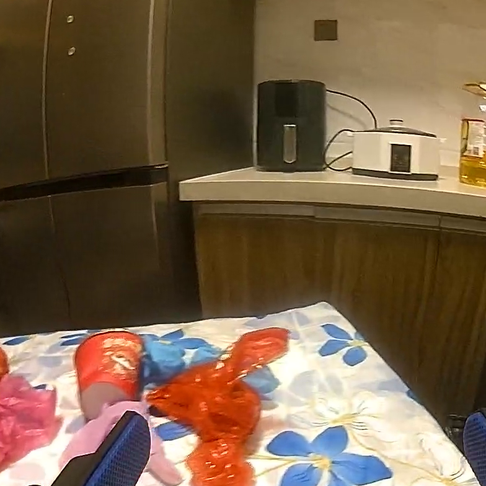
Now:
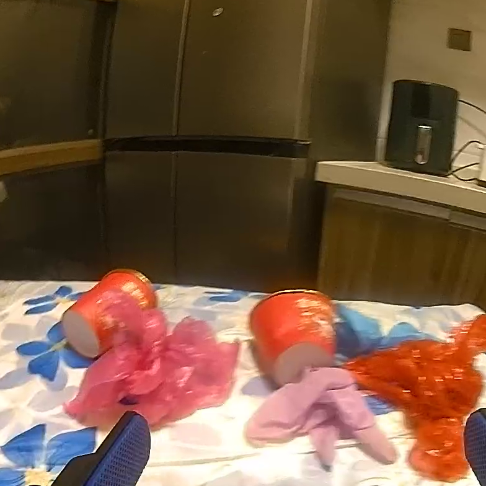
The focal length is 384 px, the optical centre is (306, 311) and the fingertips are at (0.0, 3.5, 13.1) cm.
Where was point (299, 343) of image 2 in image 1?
[94, 383]
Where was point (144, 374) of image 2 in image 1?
out of view
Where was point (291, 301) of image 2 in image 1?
[98, 343]
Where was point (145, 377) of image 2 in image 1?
out of view
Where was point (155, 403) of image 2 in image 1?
out of view
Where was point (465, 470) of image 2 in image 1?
out of view
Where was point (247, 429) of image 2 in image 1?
[60, 463]
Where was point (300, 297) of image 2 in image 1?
[107, 338]
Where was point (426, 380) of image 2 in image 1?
[195, 406]
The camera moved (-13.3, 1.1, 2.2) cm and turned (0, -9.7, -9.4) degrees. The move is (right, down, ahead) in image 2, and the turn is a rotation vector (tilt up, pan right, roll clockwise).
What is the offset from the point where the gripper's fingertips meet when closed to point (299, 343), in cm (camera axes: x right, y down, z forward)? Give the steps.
Match in image 1: (94, 383)
Lens distortion: too large to triangulate
Depth by eye ~ 29.6 cm
Right of the camera = (x - centre x) * depth / focal length = (299 - 306) * 29.6 / 384 = -0.5 cm
Down from the camera = (y - centre y) * depth / focal length = (343 - 311) * 29.6 / 384 = 2.5 cm
From the fingertips = (right, down, depth) - fingertips = (-0.5, 2.5, 29.6) - (0.0, 3.5, 13.1) = (-0.5, -1.0, 16.5) cm
Between the fingers? no
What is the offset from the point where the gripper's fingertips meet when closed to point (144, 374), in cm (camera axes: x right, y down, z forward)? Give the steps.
Match in image 1: out of view, so can't triangulate
Depth by eye ~ 23.3 cm
Right of the camera ~ -10.6 cm
Down from the camera ~ 4.2 cm
From the fingertips = (right, down, depth) - fingertips = (-10.6, 4.2, 23.3) - (0.0, 3.5, 13.1) = (-10.6, 0.7, 10.2) cm
Between the fingers? no
